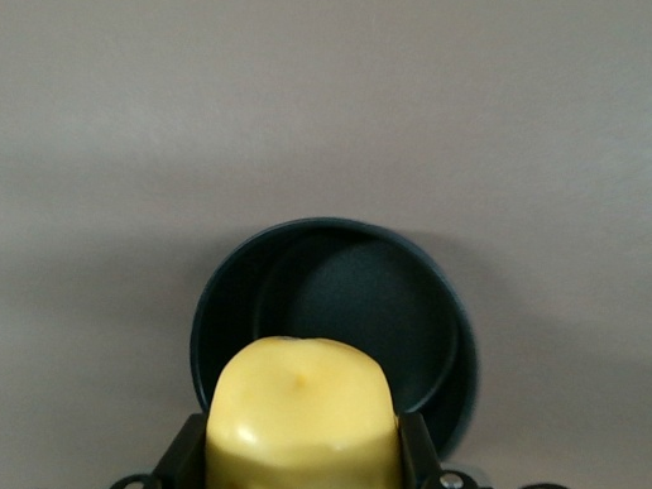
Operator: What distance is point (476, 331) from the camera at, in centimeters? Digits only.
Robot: 33.4
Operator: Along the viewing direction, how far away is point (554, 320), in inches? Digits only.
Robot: 12.7
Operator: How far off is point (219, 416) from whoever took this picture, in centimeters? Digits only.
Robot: 13.7
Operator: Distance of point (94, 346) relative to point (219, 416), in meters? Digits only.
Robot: 0.326
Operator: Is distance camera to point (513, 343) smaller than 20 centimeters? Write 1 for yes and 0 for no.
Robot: 0
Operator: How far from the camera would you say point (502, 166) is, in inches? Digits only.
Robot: 12.8
